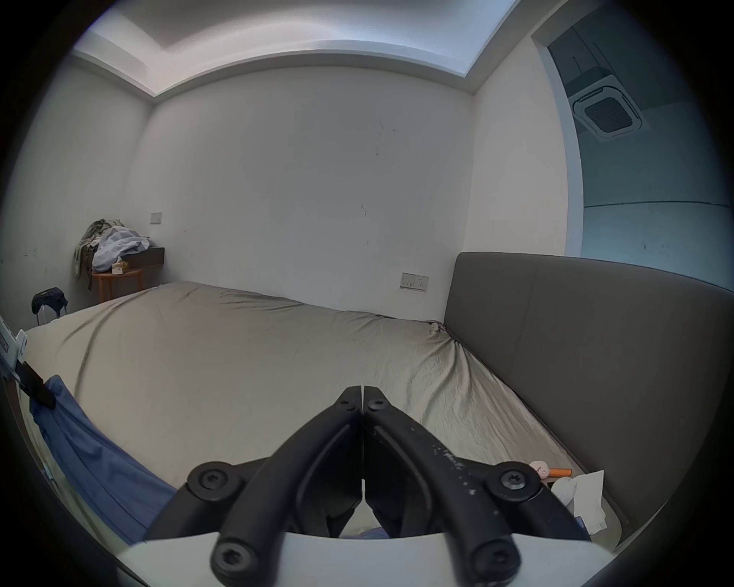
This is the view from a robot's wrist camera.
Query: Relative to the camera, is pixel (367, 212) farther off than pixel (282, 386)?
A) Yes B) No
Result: A)
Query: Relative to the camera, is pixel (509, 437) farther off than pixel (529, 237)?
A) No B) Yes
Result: A)
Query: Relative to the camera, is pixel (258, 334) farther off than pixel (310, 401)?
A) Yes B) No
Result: A)
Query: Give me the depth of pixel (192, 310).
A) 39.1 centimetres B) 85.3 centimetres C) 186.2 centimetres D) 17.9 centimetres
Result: B)
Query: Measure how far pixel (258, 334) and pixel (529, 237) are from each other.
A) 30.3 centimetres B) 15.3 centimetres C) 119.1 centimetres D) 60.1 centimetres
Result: C)
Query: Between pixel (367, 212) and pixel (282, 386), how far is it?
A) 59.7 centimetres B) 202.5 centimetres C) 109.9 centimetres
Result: C)
